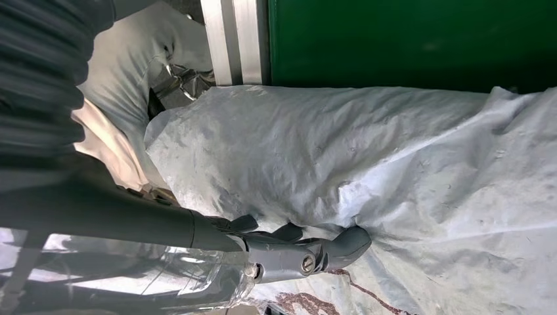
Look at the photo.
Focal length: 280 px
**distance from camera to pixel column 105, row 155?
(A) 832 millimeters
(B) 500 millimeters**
A

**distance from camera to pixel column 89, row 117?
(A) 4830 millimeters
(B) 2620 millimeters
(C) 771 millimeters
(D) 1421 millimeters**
C

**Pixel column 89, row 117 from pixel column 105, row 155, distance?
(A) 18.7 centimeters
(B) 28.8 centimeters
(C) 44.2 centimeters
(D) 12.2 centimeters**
D

